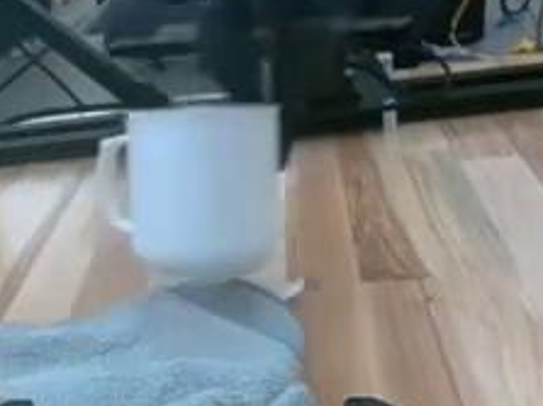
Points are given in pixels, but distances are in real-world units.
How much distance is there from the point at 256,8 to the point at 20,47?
0.421 m

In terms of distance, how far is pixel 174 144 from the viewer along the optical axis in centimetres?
39.7

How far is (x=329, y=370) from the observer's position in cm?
40.6

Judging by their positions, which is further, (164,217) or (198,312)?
(198,312)

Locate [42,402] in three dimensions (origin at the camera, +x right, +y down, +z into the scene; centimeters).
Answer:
(-10.7, 9.3, 35.5)

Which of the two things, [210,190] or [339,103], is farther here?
[339,103]

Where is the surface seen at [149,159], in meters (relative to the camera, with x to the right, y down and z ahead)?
(-0.062, -0.022, 0.403)

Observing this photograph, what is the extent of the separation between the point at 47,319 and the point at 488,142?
0.397m

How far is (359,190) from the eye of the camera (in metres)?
0.623

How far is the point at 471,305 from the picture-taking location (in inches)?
17.96

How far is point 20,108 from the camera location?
2.695 feet

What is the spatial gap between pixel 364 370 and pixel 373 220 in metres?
0.185

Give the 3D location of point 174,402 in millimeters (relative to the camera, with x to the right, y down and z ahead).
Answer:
(-44, 90, 350)

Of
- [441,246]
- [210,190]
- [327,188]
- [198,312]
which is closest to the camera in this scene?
[210,190]

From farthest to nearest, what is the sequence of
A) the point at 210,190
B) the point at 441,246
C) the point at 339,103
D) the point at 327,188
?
1. the point at 339,103
2. the point at 327,188
3. the point at 441,246
4. the point at 210,190

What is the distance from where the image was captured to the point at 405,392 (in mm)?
386

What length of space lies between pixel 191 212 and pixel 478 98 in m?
0.435

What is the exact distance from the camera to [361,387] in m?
0.391

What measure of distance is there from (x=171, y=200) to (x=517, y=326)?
18.9cm

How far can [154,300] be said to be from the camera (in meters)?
0.469

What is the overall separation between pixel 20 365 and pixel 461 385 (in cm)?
22.0

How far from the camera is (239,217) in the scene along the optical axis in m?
0.409

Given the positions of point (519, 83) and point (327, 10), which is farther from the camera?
point (519, 83)
